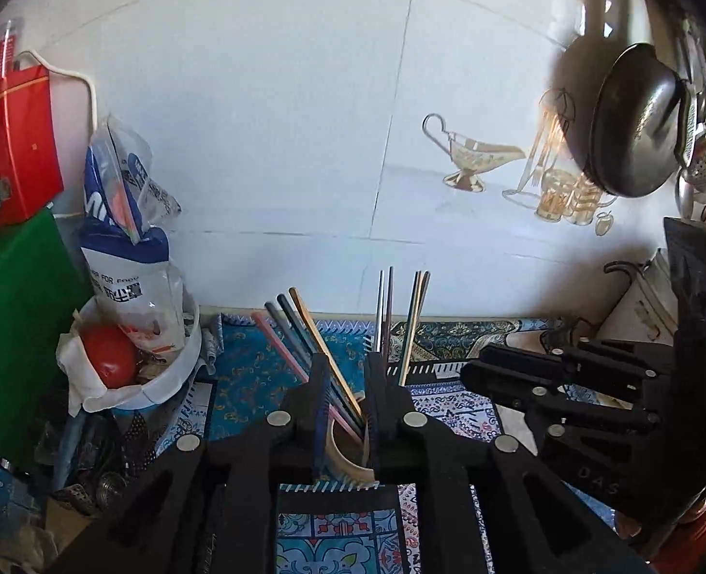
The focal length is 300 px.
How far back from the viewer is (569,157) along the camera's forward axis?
0.928 ft

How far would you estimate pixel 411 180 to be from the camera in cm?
30.9

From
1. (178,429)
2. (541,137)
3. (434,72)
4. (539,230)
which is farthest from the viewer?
(539,230)

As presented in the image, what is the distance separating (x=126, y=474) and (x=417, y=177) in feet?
1.55

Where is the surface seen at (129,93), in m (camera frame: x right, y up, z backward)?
(-0.238, 0.208, -0.198)

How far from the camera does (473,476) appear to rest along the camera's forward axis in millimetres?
65

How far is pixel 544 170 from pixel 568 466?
0.35 metres

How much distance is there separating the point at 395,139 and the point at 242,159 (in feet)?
0.53

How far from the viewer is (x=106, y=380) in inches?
8.57

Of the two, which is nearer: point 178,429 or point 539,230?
point 178,429

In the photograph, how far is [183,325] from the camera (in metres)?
0.29

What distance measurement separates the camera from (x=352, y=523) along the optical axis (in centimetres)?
25.4

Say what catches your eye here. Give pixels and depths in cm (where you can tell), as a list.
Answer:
- white tiled wall (276, 145): 27.2 cm
- green box (5, 324)
- printed gravy-boat decal (469, 157): 29.2 cm
- dark pan (634, 126)
- red carton (17, 140)

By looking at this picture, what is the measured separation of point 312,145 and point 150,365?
307mm

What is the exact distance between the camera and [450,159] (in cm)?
29.4

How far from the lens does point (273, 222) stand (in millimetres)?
332

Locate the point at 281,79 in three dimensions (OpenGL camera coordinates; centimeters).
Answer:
(-6.7, 19.6, -22.6)

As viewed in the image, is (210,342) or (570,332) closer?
(210,342)
